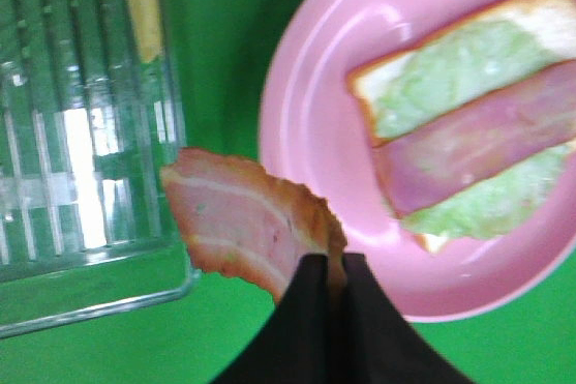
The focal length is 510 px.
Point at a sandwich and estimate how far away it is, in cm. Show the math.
Pixel: (477, 112)
Edge pixels: (456, 21), (526, 219)
Size in the image = sqrt((526 - 456)^2 + (219 - 21)^2) = 210 px
Real size ≈ 11.7 cm
Depth = focal length * real size / size in the image = 510 * 11.7 / 210 = 28.4 cm
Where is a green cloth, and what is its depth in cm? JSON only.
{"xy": [571, 352], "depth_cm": 34.8}
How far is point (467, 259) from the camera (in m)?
0.30
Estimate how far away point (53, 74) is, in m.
0.23
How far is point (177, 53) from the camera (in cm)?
24.5
